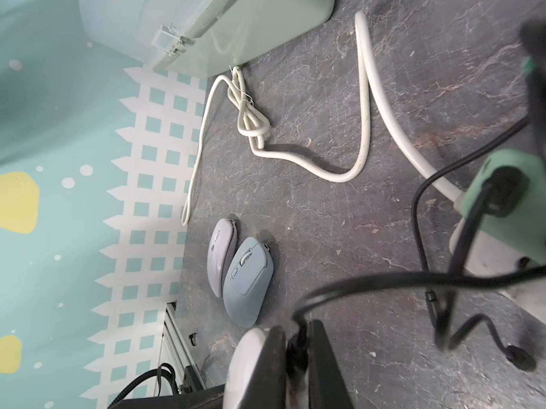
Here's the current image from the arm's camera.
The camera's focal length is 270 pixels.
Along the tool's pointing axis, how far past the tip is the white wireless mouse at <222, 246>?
10.0 inches
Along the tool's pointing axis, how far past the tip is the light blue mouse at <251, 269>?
6.9 inches
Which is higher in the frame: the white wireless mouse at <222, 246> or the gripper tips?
the white wireless mouse at <222, 246>
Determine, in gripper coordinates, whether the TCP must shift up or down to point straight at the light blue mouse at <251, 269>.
down
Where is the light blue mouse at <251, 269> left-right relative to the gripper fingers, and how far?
2.0 inches left
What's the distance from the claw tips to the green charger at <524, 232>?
3.2 inches
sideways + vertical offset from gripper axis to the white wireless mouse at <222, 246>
4.2 inches left; 5.8 inches down
